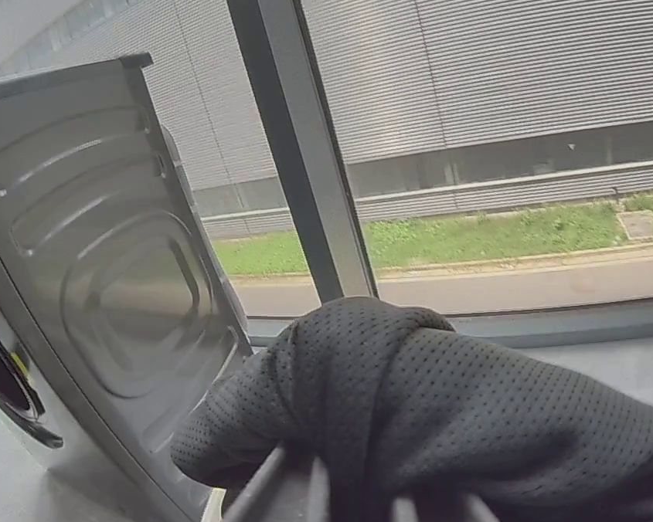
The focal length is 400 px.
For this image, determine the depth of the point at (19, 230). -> 43.9 centimetres.
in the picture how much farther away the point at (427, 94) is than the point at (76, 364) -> 21.6 centimetres.
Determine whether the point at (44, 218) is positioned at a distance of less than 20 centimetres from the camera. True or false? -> False.
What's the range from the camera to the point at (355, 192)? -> 90.4 centimetres.
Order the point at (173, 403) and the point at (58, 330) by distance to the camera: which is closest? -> The point at (58, 330).
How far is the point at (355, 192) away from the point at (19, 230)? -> 66.2 centimetres.
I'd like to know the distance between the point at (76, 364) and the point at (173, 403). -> 20.3 centimetres.
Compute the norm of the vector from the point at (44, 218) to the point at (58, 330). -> 14.8 centimetres.
